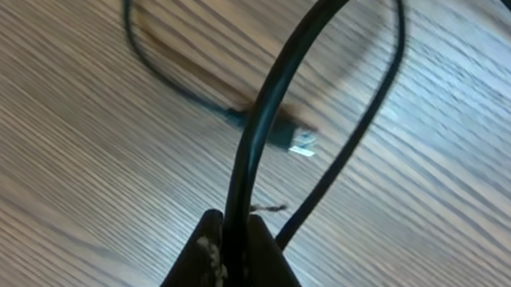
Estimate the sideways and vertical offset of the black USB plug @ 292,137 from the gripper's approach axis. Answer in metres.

Right: 0.03 metres; down: 0.04 metres.

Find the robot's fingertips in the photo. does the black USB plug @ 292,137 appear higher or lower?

Higher.

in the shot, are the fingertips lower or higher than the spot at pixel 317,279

Higher.

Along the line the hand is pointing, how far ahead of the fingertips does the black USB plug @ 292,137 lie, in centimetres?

11 centimetres.

